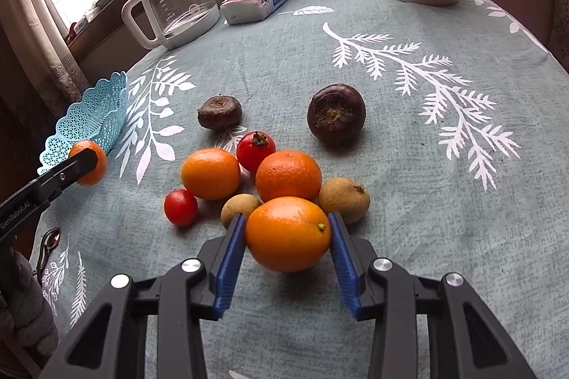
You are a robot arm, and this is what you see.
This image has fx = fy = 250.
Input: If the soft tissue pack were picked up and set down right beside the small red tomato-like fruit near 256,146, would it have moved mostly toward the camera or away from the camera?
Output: toward the camera
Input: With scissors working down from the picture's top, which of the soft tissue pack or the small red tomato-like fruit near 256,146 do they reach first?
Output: the soft tissue pack
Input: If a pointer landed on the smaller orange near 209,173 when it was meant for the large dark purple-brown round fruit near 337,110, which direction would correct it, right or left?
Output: right
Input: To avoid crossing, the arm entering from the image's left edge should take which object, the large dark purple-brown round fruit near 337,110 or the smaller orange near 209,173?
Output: the smaller orange
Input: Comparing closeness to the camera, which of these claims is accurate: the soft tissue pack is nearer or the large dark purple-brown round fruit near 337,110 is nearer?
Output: the large dark purple-brown round fruit is nearer
